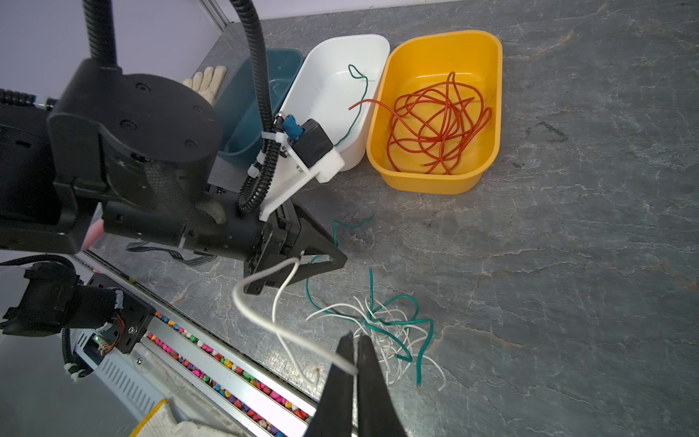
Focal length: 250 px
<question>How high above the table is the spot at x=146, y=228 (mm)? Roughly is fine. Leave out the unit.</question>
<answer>220</answer>
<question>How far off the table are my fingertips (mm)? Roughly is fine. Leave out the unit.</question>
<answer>232</answer>
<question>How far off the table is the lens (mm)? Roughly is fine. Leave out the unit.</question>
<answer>334</answer>
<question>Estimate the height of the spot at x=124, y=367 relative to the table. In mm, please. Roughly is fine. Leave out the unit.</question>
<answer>0</answer>
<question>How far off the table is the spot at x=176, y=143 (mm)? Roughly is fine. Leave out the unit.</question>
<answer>260</answer>
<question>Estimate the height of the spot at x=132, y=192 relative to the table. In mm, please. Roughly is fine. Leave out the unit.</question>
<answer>255</answer>
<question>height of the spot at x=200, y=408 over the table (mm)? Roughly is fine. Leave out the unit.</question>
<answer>0</answer>
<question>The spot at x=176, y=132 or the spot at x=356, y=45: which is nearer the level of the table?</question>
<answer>spot at x=356, y=45</answer>
